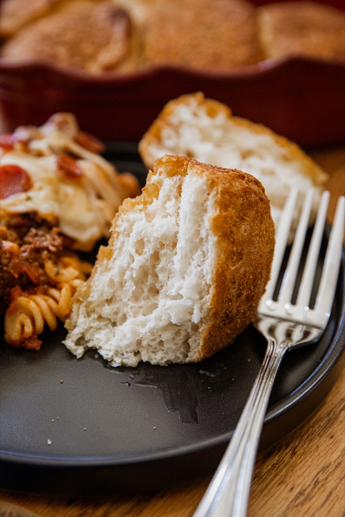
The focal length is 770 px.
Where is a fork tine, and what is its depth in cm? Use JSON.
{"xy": [313, 253], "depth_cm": 28.7}
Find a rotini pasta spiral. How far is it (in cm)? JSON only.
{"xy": [45, 302], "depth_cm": 26.1}
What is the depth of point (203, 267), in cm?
23.6
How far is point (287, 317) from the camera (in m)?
0.261
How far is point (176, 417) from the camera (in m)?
0.228
